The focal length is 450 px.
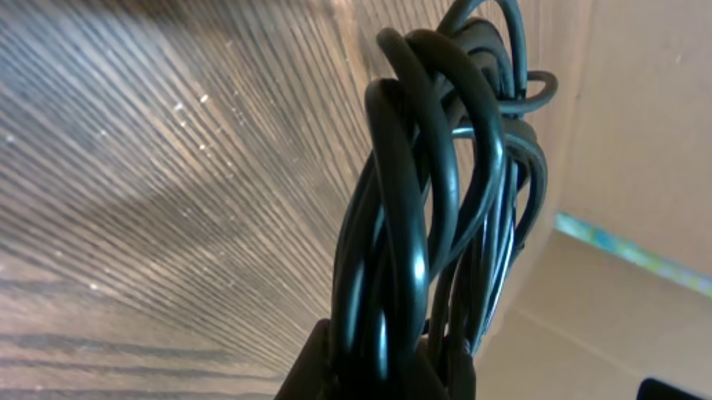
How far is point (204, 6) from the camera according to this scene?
0.156m

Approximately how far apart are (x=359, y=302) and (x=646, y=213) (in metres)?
0.907

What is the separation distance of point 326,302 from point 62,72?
221 millimetres

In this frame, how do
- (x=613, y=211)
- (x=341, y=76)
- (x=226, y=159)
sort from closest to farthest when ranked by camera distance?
(x=226, y=159) → (x=341, y=76) → (x=613, y=211)

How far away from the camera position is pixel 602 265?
973mm

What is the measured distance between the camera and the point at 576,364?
89.5 cm

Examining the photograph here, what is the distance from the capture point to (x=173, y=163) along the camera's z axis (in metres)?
0.173

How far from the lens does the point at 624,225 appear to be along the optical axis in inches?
34.75

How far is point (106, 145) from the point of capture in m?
0.150

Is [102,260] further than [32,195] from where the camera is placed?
Yes

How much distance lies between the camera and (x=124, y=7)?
137mm

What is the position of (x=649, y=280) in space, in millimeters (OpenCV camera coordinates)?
(625, 172, 931)

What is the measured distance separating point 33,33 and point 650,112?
71.6 cm

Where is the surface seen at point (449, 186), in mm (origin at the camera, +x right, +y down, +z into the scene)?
(18, -2, 84)

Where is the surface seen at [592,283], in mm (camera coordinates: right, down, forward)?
(517, 182, 961)

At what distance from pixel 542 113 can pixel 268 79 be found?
0.452m

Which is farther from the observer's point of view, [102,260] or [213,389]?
[213,389]

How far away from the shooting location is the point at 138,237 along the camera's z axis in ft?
0.574

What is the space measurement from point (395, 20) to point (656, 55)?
47.8 cm

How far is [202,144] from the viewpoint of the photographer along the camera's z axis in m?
0.179

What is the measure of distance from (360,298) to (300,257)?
186mm

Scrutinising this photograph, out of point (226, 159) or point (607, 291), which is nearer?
point (226, 159)

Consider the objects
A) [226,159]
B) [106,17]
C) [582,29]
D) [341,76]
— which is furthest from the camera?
[582,29]
